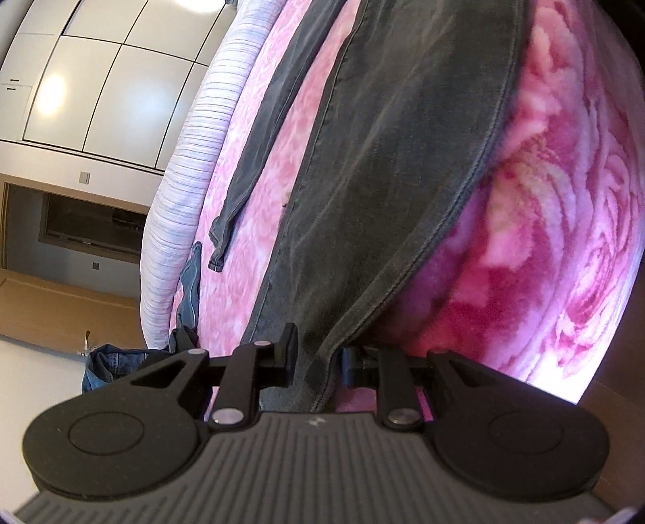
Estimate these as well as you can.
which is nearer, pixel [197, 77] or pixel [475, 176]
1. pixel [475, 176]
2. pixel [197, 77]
1
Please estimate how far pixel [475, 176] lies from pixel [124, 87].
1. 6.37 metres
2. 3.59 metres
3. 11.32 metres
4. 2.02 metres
4
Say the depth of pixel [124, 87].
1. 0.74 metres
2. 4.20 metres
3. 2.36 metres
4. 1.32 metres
4
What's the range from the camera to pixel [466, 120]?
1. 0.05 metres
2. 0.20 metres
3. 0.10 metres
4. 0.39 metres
3
